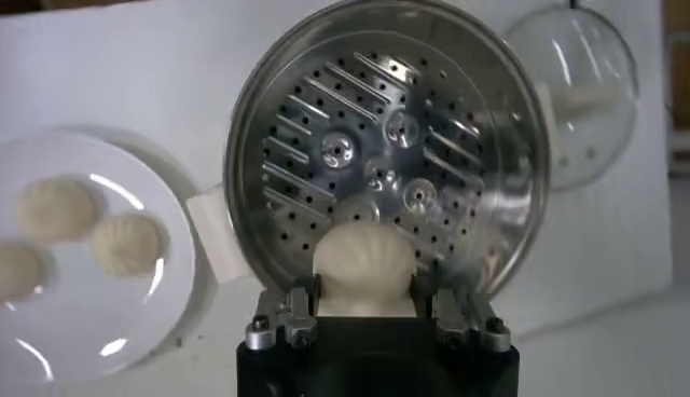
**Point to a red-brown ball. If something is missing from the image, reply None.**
None

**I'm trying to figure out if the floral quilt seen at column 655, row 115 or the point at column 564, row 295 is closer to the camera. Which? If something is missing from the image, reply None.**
None

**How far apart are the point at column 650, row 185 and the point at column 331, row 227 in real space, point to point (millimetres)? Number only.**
590

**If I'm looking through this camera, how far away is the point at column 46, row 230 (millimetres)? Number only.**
444

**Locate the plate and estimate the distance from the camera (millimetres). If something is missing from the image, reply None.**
column 179, row 275, 458 mm

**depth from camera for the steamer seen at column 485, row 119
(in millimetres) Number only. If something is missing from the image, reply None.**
357

